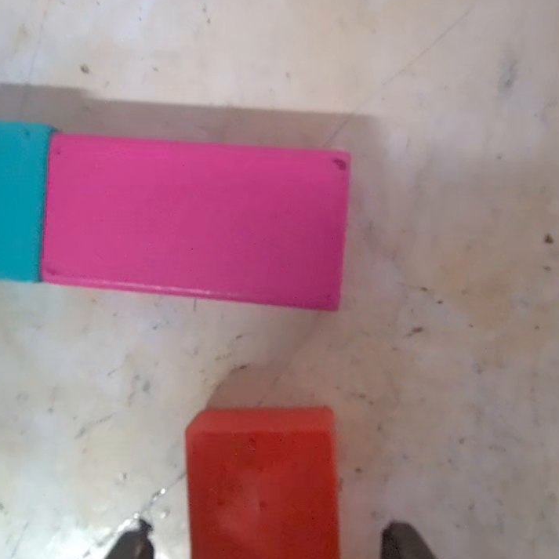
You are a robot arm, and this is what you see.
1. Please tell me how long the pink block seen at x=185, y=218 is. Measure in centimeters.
6.0 cm.
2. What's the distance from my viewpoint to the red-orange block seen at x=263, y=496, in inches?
4.0 in.
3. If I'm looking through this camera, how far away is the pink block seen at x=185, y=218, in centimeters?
10.3 cm.
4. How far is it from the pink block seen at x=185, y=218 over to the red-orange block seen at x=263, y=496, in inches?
2.1 in.
